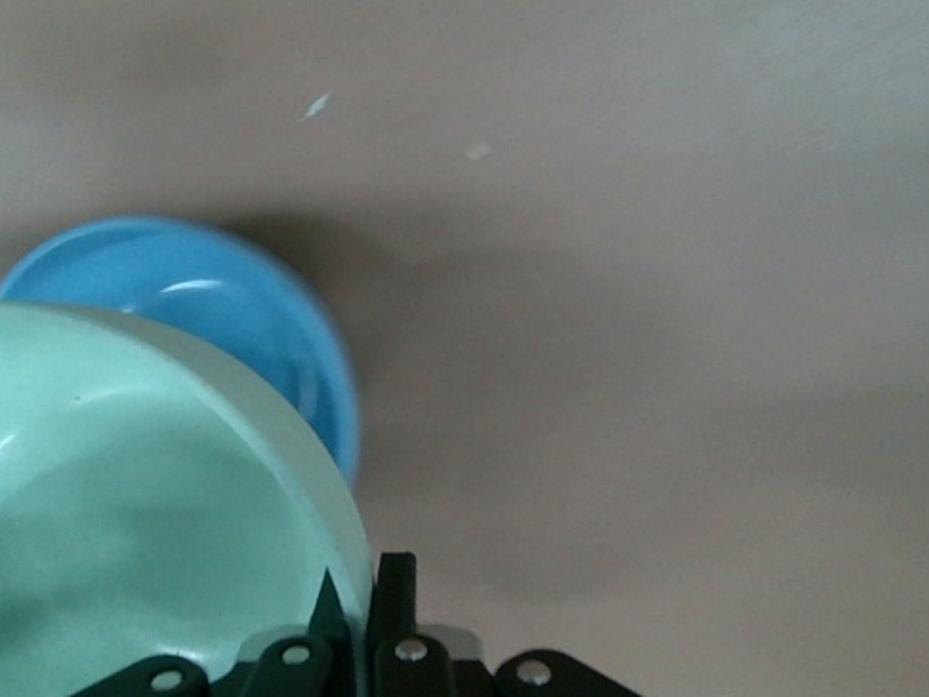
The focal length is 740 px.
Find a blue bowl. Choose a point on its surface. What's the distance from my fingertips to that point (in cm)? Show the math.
Where the fingertips would meet: pixel (372, 592), depth ≈ 16.4 cm
Blue bowl: pixel (216, 300), depth ≈ 26.5 cm
Ahead = object depth - fingertip depth = 26.5 - 16.4 = 10.1 cm
Right of the fingertips ≈ -6.3 cm
Down from the fingertips ≈ -6.8 cm
Distance = √(ahead² + right² + down²) = √(10.1² + (-6.3)² + (-6.8)²) = 13.7 cm
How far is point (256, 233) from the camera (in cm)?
27.4
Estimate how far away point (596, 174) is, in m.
0.249
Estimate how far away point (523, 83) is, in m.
0.246
